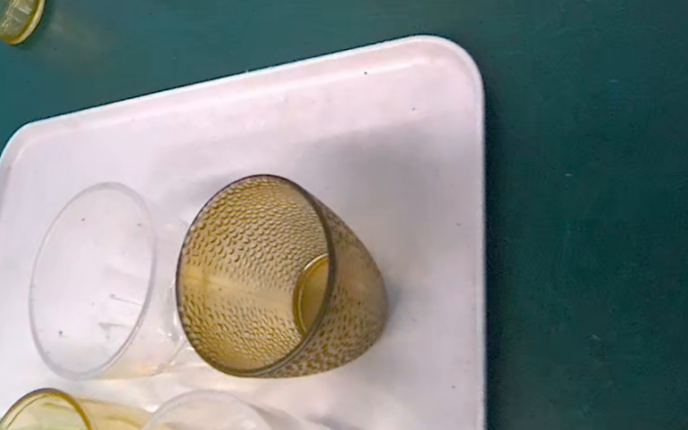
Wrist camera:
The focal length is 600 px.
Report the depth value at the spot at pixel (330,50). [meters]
The camera is 0.345 m from the spot at pixel (330,50).
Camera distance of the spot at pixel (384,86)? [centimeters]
Close to 32.1 cm.
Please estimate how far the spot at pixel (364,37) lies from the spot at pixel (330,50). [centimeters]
Somewhere around 2.1 cm.
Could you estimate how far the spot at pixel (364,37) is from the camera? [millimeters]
Estimated at 337 mm.
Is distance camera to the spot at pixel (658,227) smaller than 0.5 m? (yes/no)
Yes
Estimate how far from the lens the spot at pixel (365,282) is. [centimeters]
About 25.0 cm.
